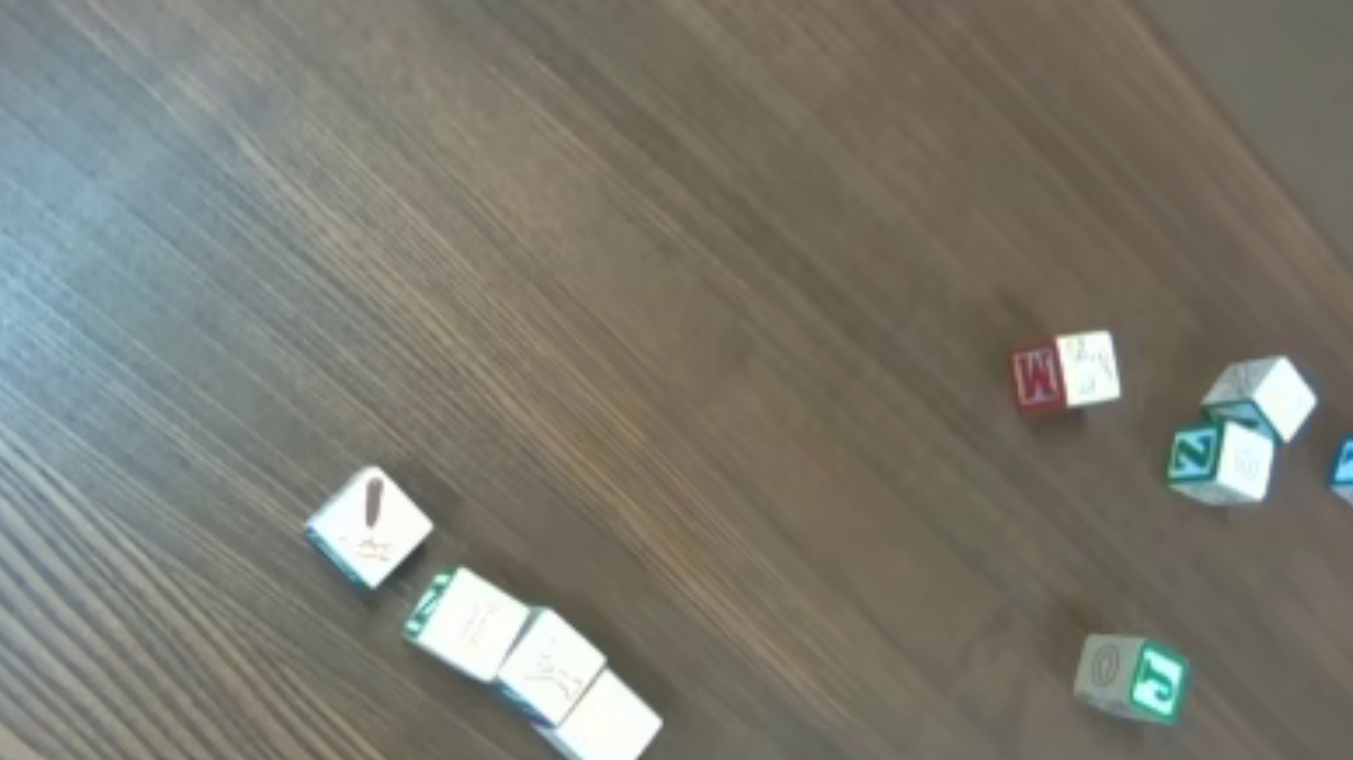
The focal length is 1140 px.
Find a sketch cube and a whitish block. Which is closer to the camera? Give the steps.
Sketch cube: pixel (1264, 395), depth ~ 51.7 cm
Whitish block: pixel (371, 528), depth ~ 38.2 cm
Depths: 38.2 < 51.7
Closer to the camera: whitish block
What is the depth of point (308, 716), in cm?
40.0
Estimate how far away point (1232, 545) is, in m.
0.54
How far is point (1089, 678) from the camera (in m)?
0.50
